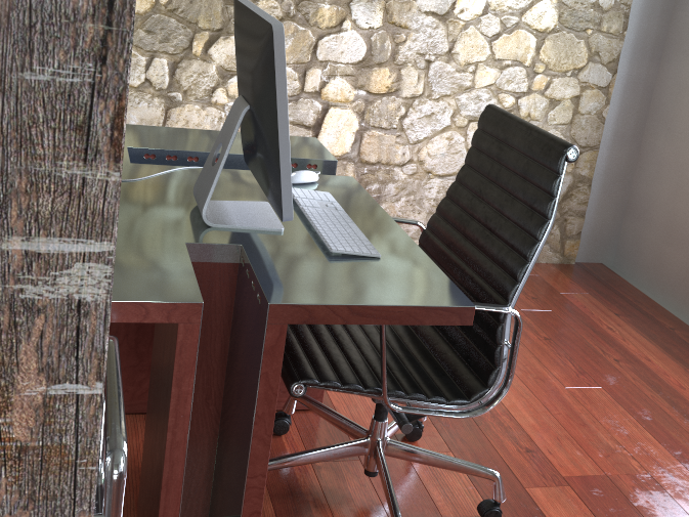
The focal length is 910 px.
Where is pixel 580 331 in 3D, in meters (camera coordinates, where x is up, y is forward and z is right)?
(-0.29, 3.67, 0.94)

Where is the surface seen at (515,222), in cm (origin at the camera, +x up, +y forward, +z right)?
(8, 213, 40)

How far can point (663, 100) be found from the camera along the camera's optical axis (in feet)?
13.6

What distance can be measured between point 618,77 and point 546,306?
1149 mm

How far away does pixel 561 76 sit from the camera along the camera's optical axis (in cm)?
402

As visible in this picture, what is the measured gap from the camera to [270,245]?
1.97 m

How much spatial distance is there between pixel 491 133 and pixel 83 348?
66.2 inches

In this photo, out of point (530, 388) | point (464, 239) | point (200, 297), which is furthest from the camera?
point (530, 388)

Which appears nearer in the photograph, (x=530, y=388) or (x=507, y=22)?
(x=530, y=388)

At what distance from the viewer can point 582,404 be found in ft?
10.1

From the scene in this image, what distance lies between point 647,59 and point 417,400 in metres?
2.72

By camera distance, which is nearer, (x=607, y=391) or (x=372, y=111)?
(x=607, y=391)

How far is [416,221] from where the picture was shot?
251cm

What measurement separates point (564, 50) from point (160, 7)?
1781 mm

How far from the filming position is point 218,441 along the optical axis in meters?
2.11

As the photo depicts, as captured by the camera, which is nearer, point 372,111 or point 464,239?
point 464,239

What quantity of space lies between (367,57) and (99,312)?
312 cm

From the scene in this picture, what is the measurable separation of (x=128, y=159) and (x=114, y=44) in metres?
1.78

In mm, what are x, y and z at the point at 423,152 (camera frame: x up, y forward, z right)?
(470, 3980, 349)

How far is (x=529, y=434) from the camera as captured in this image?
2860mm

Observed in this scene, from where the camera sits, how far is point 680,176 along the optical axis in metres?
4.04

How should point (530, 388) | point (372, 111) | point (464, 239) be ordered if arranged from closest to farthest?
1. point (464, 239)
2. point (530, 388)
3. point (372, 111)

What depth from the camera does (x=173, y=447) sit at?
1749 mm
